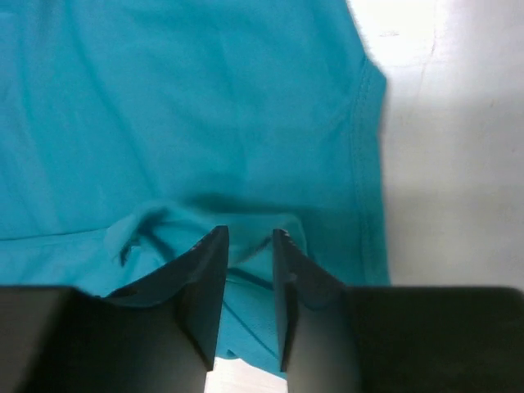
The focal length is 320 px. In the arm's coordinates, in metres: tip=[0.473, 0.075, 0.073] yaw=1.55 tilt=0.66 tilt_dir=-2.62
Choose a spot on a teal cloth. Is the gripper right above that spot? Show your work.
Teal cloth: pixel (162, 120)
Where the gripper would land: (286, 200)
Offset right in the picture ≈ -0.087 m
Offset up in the picture ≈ 0.044 m
Picture right, in the arm's axes = (cos(yaw), sin(yaw)) = (cos(1.55), sin(1.55)) = (0.021, 1.000)
Picture up, in the arm's axes = (-sin(yaw), cos(yaw)) = (-1.000, 0.021)
Move = offset right * picture right + offset up * picture up = -0.087 * (0.021, 1.000) + 0.044 * (-1.000, 0.021) = (-0.046, -0.086) m
New position = tip + move = (0.473, 0.075) + (-0.046, -0.086) = (0.427, -0.011) m
Distance to move = sqrt((-0.046)^2 + (-0.086)^2) = 0.098 m
Lined up (within 0.02 m)? 0.098 >= 0.02, so no
